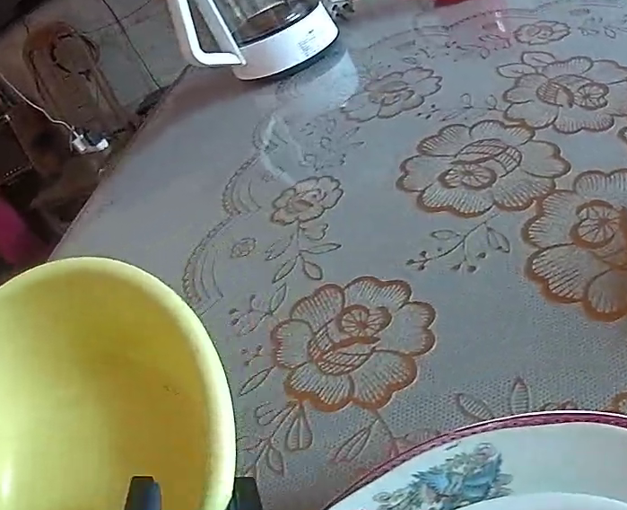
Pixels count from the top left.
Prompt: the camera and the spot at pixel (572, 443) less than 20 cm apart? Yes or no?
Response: yes

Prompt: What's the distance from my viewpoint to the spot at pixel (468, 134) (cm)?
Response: Maybe 38.0 cm.

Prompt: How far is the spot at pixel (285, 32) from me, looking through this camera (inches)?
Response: I'd estimate 22.3 in.

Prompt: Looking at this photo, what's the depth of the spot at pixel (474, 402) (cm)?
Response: It's 22.7 cm away.

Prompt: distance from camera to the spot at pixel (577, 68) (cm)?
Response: Roughly 39.1 cm.

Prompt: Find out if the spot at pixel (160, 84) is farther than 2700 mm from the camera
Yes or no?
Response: no

